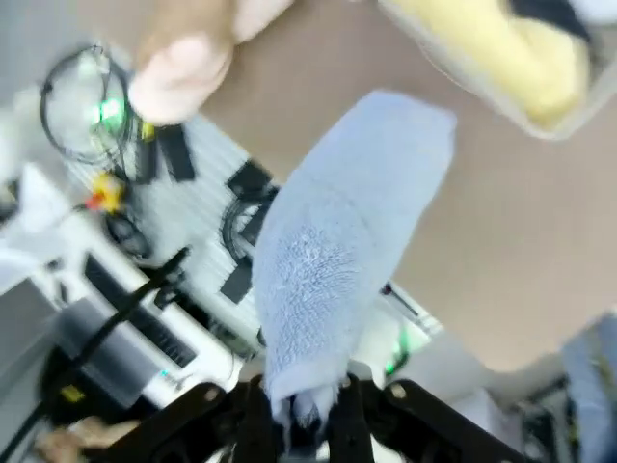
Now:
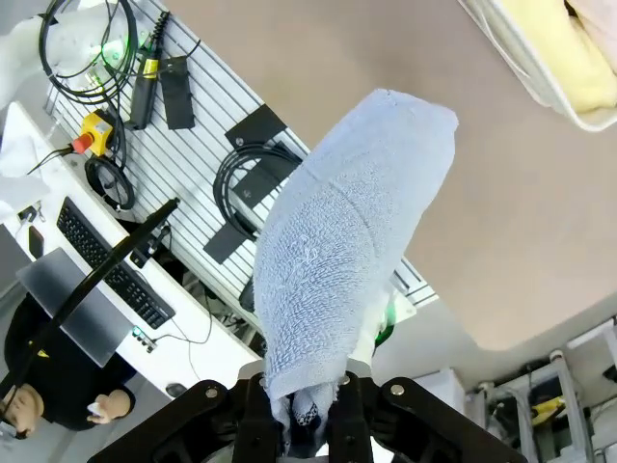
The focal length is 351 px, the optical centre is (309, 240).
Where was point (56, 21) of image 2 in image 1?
[57, 91]
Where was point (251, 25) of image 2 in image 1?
[225, 84]
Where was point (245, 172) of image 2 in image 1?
[249, 217]
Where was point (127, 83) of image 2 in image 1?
[129, 146]
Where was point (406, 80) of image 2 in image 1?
hidden
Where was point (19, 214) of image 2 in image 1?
[42, 267]
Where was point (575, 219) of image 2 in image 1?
[564, 229]
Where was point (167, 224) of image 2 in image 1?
[182, 270]
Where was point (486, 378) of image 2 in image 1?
[520, 395]
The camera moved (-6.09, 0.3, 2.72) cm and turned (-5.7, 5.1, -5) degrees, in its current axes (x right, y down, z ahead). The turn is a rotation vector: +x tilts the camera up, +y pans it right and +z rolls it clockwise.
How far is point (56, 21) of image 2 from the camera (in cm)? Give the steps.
Match in image 1: (57, 91)
Lens distortion: too large to triangulate
Depth ≈ 40.7 cm
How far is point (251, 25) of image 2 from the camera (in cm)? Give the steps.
Match in image 1: (225, 84)
Lens distortion: too large to triangulate
Depth ≈ 39.6 cm
